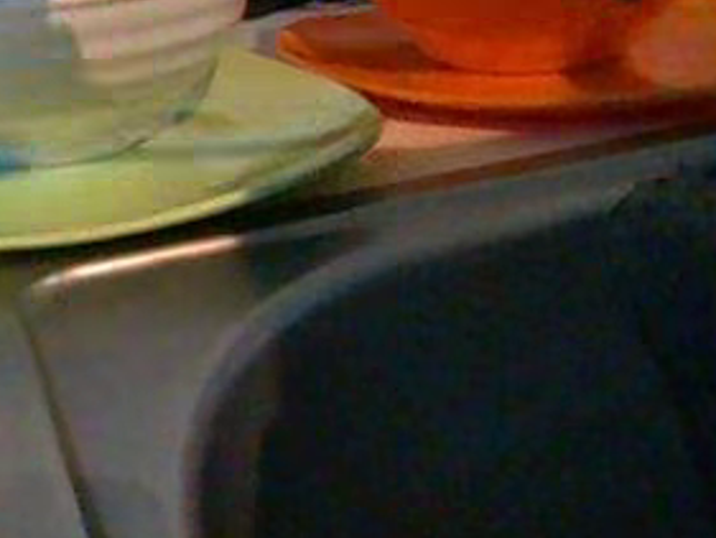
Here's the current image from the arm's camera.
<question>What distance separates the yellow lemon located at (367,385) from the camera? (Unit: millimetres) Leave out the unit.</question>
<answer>Not found.</answer>
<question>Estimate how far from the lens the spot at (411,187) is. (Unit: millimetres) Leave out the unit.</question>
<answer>320</answer>
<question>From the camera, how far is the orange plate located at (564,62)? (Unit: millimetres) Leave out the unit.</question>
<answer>419</answer>
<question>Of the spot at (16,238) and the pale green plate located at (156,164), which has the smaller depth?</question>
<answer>spot at (16,238)</answer>
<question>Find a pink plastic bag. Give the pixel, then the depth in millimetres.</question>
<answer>Not found.</answer>
